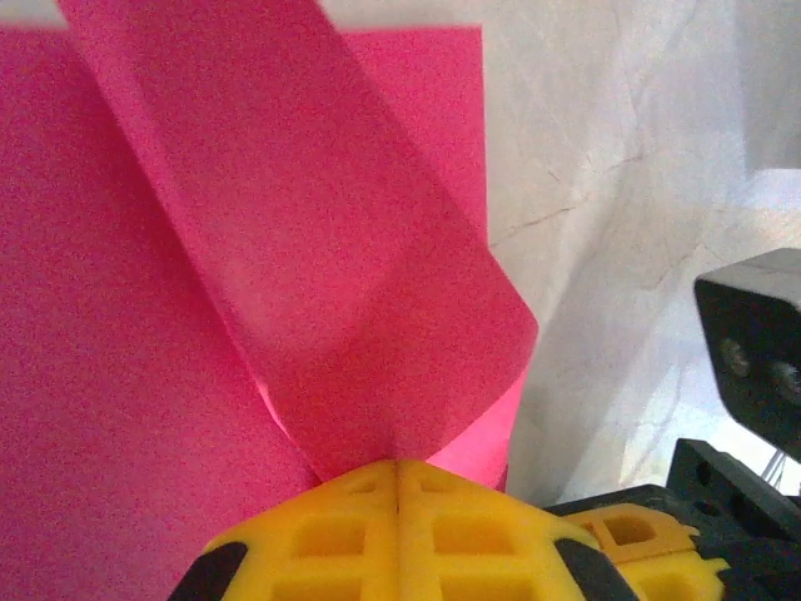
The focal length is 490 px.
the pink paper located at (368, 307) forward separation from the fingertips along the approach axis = 0.3 in
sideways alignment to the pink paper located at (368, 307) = 0.2 in left
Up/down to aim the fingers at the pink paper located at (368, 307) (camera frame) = Up
